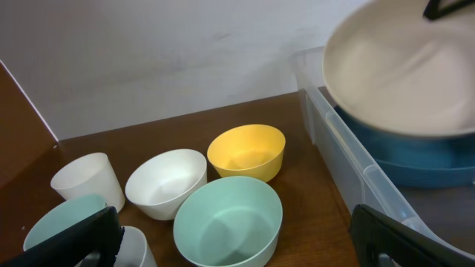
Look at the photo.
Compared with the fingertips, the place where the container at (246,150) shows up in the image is higher.
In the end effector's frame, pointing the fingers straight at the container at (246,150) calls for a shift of 0.015 m right and 0.142 m down.
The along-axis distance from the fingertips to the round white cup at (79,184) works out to 0.175 m.
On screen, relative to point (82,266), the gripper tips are higher.
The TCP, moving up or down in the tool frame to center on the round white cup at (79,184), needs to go 0.120 m down.
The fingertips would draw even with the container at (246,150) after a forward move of 0.298 m.
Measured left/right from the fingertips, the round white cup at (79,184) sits 0.202 m left.
